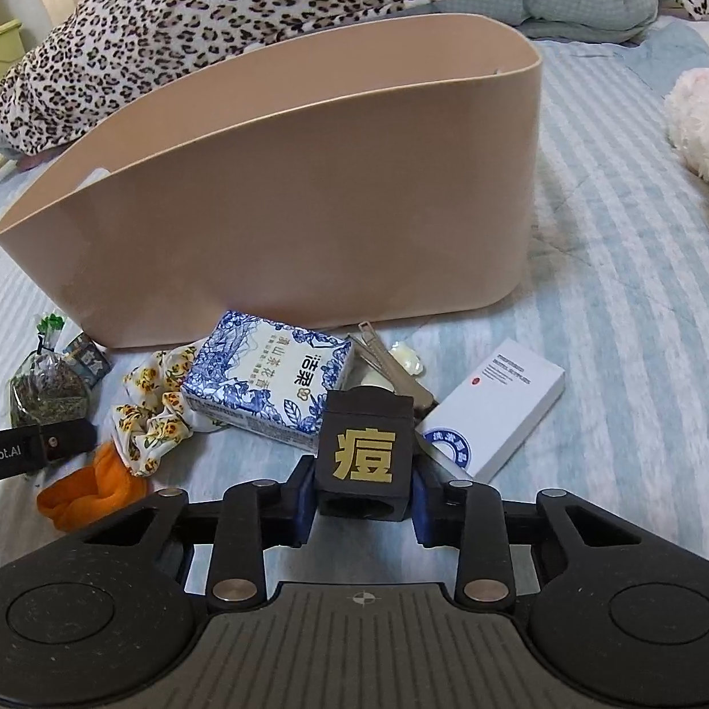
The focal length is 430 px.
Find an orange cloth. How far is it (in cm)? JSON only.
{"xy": [101, 489], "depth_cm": 16.3}
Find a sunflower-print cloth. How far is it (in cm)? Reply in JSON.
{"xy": [154, 419], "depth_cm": 17.4}
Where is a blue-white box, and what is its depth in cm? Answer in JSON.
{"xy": [259, 375], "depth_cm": 17.2}
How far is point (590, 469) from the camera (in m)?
0.149
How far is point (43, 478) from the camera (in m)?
0.193
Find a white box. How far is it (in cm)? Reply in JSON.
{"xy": [497, 406], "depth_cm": 15.8}
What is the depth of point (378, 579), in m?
0.143
